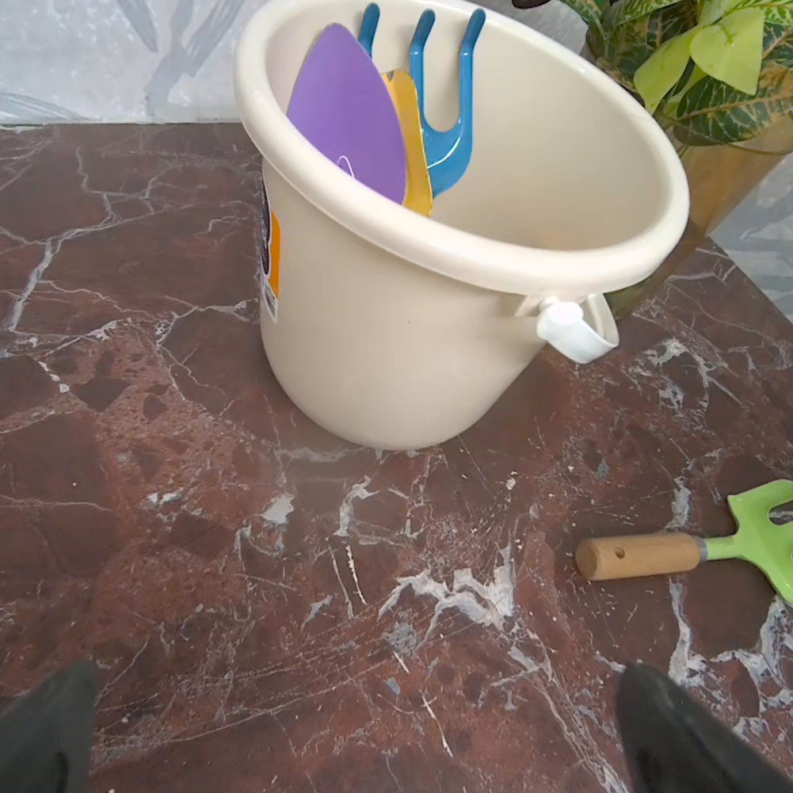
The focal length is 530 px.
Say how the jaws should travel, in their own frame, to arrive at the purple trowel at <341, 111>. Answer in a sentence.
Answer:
In gripper coordinates, the offset from the fingertips to the purple trowel at <341, 111> is 0.5 cm to the left, 8.4 cm up and 26.5 cm forward.
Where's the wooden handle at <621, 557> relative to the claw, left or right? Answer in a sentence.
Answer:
Relative to the end effector, the wooden handle at <621, 557> falls on the right.
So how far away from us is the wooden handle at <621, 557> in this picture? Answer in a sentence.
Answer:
The distance from the camera to the wooden handle at <621, 557> is 32.0 cm.
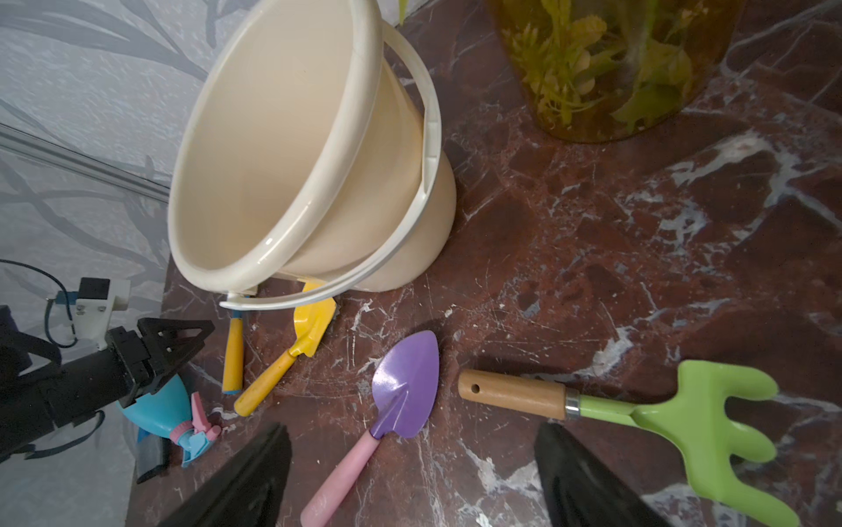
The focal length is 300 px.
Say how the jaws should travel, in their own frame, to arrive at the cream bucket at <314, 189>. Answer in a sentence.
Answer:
In gripper coordinates, the offset from the fingertips to the cream bucket at <314, 189> is 4.9 cm to the left, 5.4 cm up and 8.1 cm forward.
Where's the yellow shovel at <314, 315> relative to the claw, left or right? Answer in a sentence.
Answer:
Relative to the end effector, the yellow shovel at <314, 315> falls on the left.
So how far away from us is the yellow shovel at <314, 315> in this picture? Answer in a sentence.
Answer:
The distance from the camera to the yellow shovel at <314, 315> is 38.1 cm.
